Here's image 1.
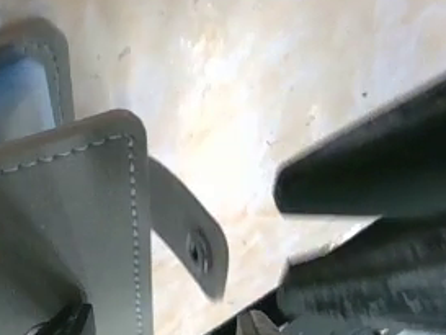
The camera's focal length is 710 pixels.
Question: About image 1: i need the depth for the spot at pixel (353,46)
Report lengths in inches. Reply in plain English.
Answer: I'd say 9.1 in.

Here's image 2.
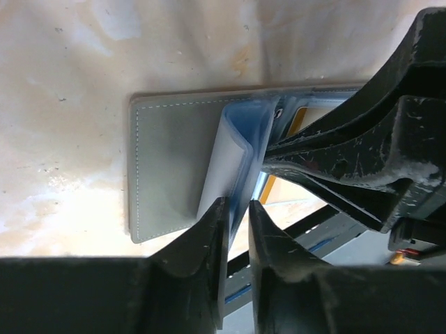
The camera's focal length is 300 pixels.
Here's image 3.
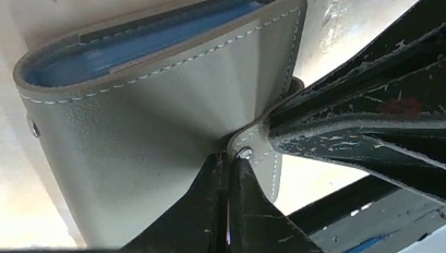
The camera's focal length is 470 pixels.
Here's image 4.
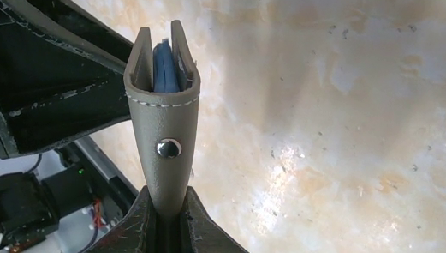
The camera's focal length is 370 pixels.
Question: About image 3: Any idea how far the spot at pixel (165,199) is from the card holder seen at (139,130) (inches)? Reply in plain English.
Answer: That's roughly 1.4 in.

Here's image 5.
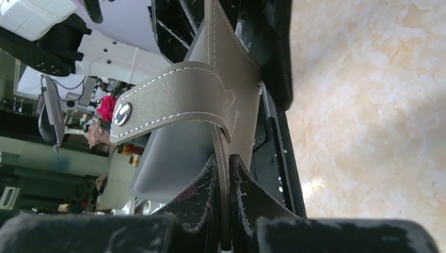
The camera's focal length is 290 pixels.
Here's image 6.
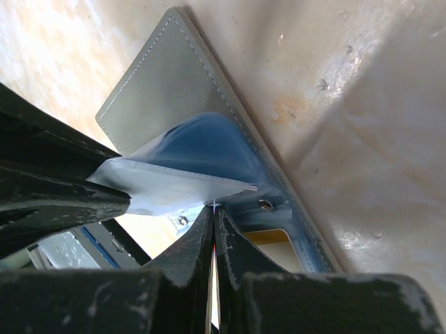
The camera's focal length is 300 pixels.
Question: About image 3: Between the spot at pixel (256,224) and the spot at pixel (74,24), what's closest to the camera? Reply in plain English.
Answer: Pretty sure it's the spot at pixel (256,224).

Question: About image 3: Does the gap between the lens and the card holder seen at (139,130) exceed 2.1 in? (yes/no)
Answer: yes

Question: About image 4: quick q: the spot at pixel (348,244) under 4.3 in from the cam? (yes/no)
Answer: no

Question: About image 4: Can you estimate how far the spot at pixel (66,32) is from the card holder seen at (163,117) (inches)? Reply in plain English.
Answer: Looks like 3.6 in.

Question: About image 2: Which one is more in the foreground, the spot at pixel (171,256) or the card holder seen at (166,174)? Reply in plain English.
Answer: I'd say the spot at pixel (171,256).

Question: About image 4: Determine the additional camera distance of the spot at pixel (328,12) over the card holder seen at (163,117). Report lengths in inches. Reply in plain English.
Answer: My estimate is 3.2 in.

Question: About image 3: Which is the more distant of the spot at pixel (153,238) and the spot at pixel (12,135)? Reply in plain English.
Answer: The spot at pixel (12,135), I'd say.

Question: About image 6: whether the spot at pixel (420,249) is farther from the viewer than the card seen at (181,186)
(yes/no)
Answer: no

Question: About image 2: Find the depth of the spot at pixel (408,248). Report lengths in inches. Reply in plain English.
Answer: Depth: 4.8 in.

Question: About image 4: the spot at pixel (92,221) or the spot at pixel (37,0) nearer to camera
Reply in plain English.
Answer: The spot at pixel (37,0) is closest.

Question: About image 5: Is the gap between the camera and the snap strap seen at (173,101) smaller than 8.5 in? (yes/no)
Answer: yes

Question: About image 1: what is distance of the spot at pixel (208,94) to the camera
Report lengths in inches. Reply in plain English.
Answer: Estimated at 7.6 in.

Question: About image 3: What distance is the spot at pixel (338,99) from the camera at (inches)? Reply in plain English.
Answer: Around 4.9 in.

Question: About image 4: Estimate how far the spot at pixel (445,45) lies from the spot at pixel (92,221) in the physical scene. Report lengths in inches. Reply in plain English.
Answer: Estimated: 22.0 in.

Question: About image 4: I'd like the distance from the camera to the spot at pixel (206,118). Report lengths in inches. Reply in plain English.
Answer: The spot at pixel (206,118) sits about 10.9 in away.

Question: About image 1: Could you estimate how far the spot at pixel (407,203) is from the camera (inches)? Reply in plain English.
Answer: 4.9 in.

